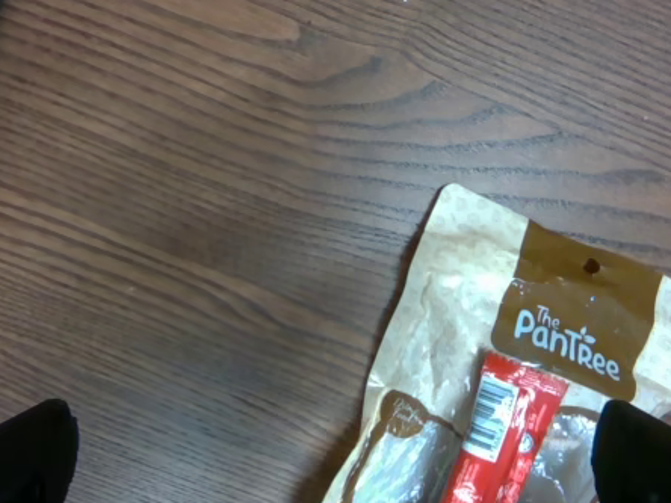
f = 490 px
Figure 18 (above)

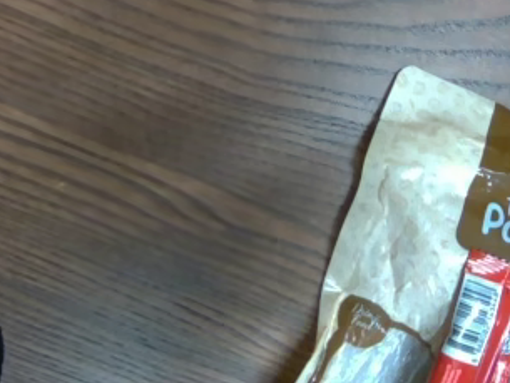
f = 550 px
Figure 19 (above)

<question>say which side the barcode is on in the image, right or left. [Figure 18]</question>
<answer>right</answer>
